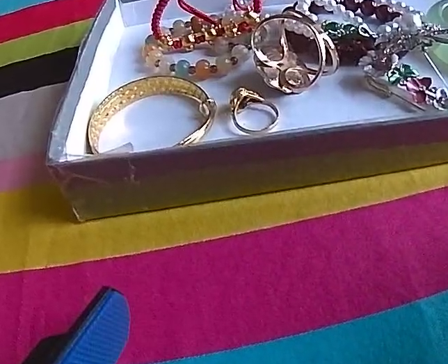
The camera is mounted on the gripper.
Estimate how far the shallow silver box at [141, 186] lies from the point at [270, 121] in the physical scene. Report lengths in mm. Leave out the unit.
70
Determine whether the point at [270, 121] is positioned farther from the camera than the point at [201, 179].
Yes
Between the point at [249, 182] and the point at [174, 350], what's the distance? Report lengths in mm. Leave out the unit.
67
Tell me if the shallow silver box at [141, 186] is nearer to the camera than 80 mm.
No
